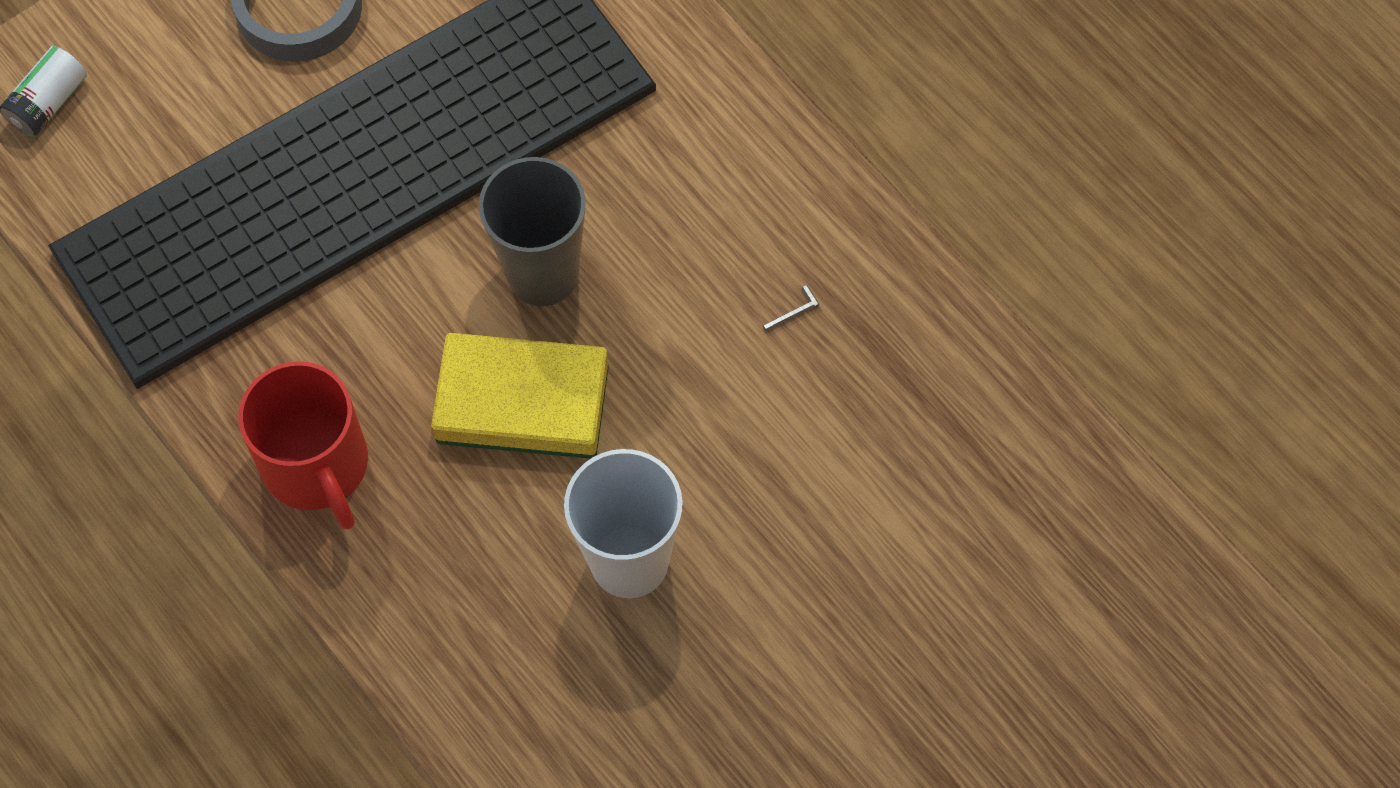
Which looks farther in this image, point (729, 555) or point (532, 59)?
point (532, 59)

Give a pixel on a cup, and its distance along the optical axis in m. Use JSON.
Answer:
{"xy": [624, 519], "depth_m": 1.726}

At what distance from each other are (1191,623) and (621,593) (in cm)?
38.3

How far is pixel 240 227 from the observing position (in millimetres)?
1820

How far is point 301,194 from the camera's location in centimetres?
182.7

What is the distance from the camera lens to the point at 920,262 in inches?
71.57

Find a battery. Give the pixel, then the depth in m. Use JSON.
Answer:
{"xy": [43, 91], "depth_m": 1.847}

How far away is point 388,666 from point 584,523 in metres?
0.17

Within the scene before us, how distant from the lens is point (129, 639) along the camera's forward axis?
2.69m

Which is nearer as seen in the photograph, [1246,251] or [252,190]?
[252,190]

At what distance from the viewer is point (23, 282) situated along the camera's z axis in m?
2.85

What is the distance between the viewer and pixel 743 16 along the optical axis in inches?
117.43

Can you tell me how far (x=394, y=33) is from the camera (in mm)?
1899

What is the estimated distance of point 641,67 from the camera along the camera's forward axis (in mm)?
1869

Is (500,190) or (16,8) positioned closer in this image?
(500,190)

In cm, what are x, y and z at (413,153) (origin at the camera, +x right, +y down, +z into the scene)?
(-20.8, -17.4, 184.2)

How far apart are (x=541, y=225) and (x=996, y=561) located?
1.306 feet

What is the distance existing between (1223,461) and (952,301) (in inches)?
40.62

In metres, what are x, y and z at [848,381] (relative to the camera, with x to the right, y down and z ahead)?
(0.104, -0.009, 1.782)
